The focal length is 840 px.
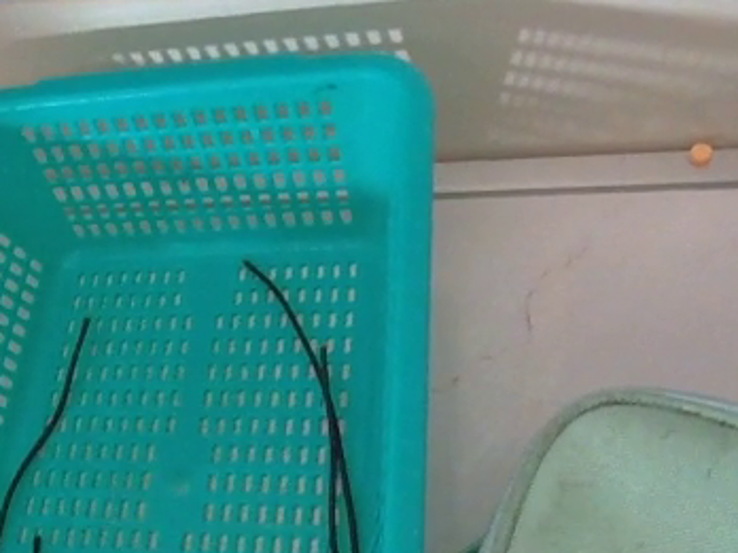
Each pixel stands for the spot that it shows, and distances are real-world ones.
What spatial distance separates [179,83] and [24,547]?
24.4 centimetres

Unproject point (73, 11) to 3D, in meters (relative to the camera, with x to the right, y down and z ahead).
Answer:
(-0.153, -0.136, 0.431)

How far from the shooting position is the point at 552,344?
0.42 metres

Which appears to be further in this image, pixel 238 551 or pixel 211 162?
pixel 211 162

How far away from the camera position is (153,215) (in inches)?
18.22

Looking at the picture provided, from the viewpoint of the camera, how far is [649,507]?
11.27 inches

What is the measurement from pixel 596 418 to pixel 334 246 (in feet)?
0.65

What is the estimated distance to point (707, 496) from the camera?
285 millimetres

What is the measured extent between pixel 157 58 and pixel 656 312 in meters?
0.29

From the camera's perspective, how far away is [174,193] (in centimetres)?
45.2

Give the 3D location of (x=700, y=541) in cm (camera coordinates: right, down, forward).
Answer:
(11.0, 8.8, 27.9)

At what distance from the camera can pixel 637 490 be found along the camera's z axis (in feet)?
0.95

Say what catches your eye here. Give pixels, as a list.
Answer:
- black wire [344,547]

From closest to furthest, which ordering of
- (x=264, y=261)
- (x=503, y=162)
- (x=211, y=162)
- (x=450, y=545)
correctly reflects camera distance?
(x=450, y=545)
(x=211, y=162)
(x=264, y=261)
(x=503, y=162)

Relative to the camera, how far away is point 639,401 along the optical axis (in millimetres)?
304

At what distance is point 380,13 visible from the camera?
0.42m

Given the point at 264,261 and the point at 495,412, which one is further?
the point at 264,261

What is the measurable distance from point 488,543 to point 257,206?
0.23 metres
